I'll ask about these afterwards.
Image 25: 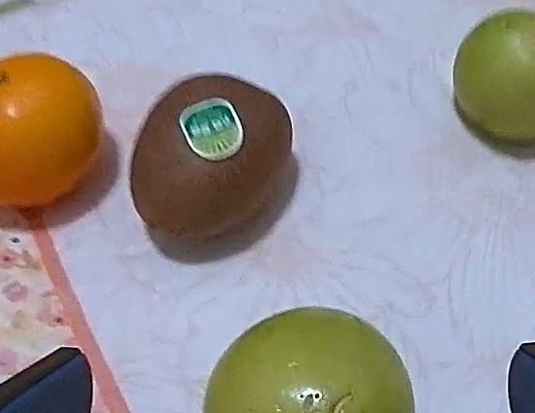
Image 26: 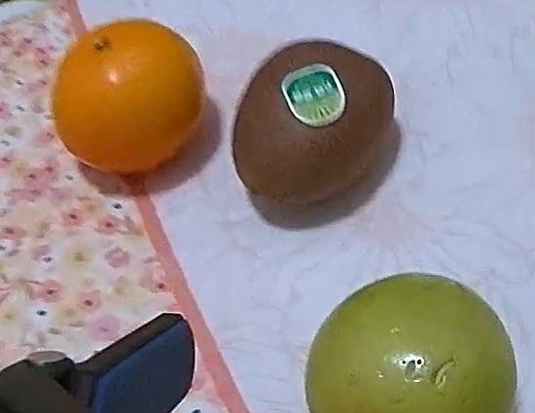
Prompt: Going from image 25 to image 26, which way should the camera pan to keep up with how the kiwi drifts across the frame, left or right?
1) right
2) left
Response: 1)

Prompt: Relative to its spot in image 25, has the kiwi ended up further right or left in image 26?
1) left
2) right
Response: 2)

